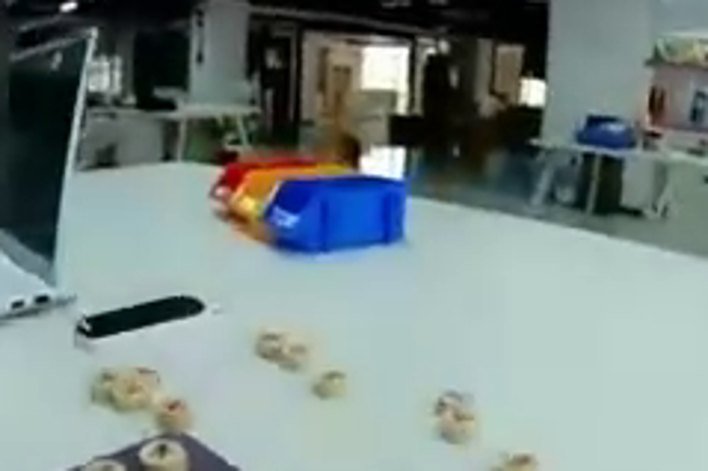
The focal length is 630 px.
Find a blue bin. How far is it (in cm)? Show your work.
Location: (321, 214)
Endpoints: (268, 214), (404, 214)
Apparent size = 404 − 268 = 136 px
True size ≈ 17.8 cm
Distance from the camera = focal length × true size ÷ apparent size = 630 × 17.8 ÷ 136 = 82.5 cm
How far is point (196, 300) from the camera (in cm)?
54.3
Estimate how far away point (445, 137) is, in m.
5.377
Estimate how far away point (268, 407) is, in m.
0.400
